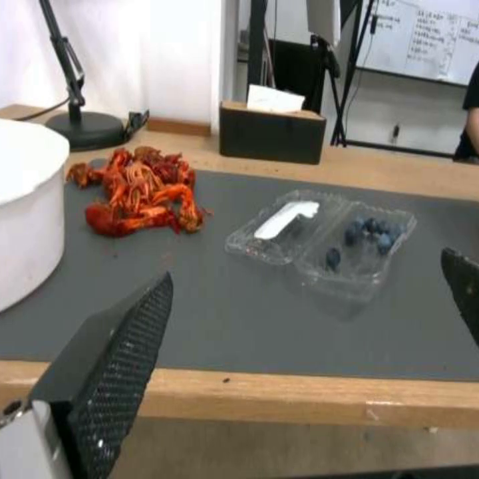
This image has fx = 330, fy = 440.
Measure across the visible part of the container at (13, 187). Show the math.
Physical size ≈ 18.6 cm
Edge pixels: (13, 122), (13, 303)
Size in the image = 303 - 122 = 181 px
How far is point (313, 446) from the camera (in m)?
1.103
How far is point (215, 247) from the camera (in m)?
0.422
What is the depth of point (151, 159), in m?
0.554
